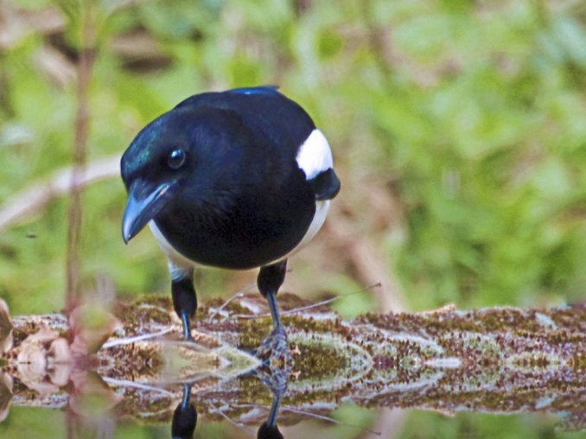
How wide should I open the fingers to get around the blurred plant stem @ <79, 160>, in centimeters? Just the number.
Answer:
0.6
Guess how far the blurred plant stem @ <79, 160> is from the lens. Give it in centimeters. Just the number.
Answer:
91.9
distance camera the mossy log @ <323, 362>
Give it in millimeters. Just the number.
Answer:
826
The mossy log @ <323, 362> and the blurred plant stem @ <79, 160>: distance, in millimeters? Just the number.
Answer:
193
